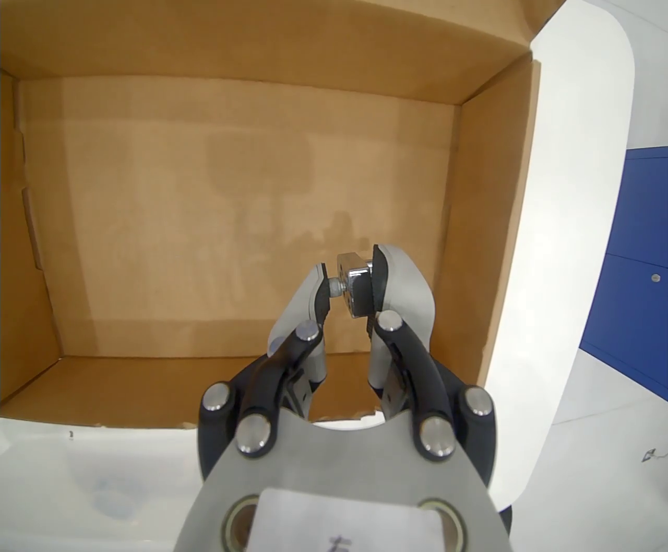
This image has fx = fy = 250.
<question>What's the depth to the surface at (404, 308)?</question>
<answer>10.1 cm.</answer>
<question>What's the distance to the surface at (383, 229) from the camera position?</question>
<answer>19.4 cm.</answer>
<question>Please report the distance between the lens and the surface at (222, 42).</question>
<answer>12.1 cm.</answer>
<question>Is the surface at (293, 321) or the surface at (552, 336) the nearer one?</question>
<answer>The surface at (293, 321).</answer>
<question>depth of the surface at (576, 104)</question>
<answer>20.2 cm.</answer>
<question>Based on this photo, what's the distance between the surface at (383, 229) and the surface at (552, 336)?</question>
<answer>22.1 cm.</answer>
